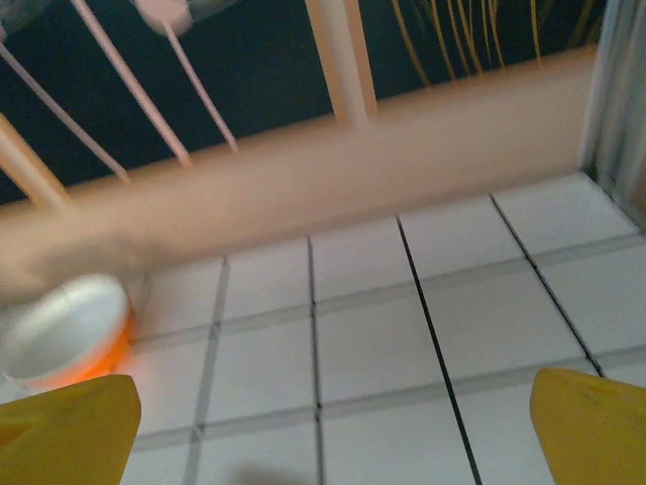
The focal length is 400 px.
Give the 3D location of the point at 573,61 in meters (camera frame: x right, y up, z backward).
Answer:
(0.238, 0.176, -0.374)

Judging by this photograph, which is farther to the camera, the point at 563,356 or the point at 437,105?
the point at 437,105

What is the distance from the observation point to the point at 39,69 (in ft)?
1.161

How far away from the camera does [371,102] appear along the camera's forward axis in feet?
1.281

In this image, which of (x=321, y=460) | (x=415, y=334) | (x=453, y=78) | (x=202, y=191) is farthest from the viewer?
(x=202, y=191)

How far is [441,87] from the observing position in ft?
1.258

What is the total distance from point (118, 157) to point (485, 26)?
37.7cm

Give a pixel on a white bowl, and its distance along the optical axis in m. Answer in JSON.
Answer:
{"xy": [65, 328], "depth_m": 0.403}

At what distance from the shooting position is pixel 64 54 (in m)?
0.347

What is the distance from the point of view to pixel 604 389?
0.249 feet

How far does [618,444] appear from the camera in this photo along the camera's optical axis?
0.217 ft

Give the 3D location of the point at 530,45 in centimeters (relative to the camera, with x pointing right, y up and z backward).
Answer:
(19.1, 18.5, -36.3)

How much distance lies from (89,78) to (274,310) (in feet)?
0.898

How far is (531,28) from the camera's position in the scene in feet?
1.160

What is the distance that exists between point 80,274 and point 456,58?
51.3cm

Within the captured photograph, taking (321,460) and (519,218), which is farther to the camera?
(519,218)

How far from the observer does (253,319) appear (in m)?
0.385

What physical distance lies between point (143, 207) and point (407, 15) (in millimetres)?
339
